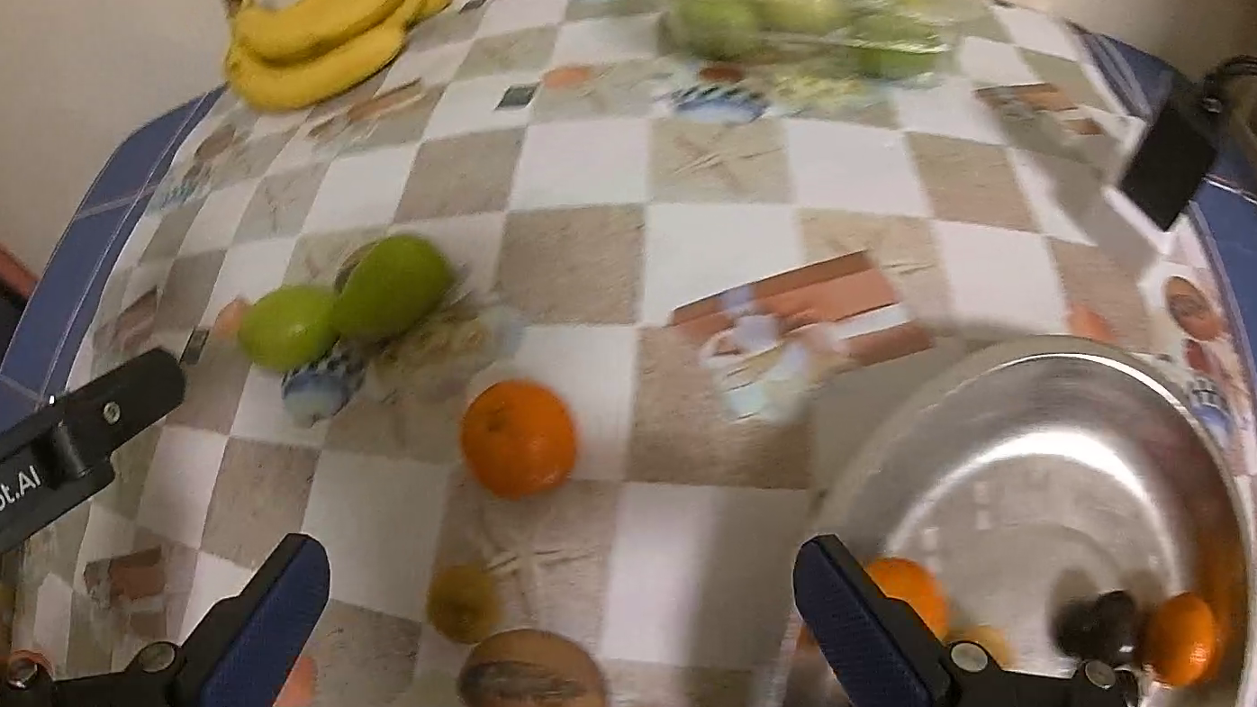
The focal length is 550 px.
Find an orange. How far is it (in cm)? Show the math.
Pixel: (518, 439)
Opposite edges: (500, 379), (535, 495)
Span in the image = √((535 - 500)² + (495 - 379)²) = 121 px
Real span ≈ 3.9 cm
Depth = focal length · real span / span in the image = 550 · 3.9 / 121 = 17.7 cm
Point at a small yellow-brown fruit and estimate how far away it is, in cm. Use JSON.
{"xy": [462, 601], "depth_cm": 16.9}
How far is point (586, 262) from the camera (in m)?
0.227
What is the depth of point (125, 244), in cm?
36.8
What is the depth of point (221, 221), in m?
0.323
